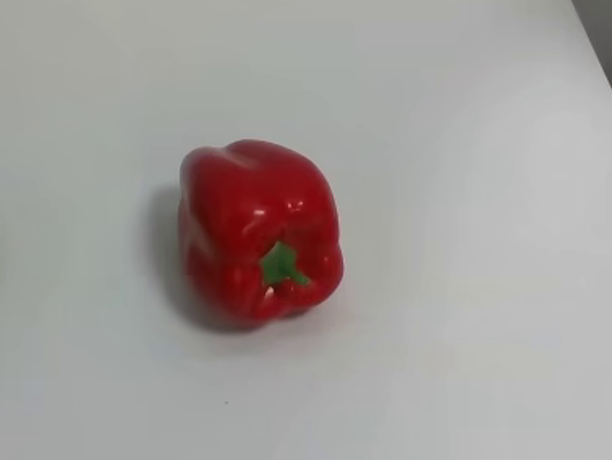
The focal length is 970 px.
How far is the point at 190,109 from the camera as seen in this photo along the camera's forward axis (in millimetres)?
540

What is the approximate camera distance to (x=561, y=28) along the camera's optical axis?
61.4 cm

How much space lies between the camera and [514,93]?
0.572 meters

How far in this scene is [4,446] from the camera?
0.397m

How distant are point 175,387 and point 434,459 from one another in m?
0.115

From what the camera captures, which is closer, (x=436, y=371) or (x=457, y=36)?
(x=436, y=371)

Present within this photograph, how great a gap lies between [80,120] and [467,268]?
0.219 m

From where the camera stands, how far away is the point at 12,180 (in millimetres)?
491

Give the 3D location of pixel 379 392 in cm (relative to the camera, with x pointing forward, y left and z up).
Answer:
(43.3, -3.3, -7.2)

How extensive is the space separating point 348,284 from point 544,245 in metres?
0.103

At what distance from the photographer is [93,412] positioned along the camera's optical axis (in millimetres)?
412

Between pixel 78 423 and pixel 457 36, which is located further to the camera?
pixel 457 36

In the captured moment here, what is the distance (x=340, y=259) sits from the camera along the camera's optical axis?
1.458 feet

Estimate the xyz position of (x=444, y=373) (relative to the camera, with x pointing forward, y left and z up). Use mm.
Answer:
(443, -62, -65)

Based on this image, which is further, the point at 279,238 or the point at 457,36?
the point at 457,36

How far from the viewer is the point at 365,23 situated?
60.4 centimetres

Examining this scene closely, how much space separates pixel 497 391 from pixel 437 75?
21.4 centimetres

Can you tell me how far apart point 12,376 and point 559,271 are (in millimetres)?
264

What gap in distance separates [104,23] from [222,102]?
95mm

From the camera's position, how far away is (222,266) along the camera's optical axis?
1.381 feet

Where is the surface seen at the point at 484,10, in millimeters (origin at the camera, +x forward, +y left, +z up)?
(622, -111, 136)
